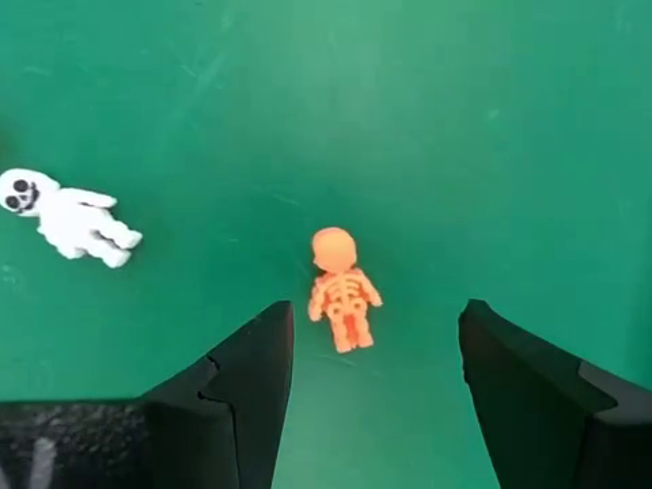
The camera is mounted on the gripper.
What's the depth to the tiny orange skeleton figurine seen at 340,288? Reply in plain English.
Depth: 139 millimeters.
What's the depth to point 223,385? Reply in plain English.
Depth: 65 millimeters.
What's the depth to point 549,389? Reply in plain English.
Depth: 67 millimeters.
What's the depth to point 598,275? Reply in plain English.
Depth: 157 millimeters.
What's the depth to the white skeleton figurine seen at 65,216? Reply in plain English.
Depth: 135 millimeters.
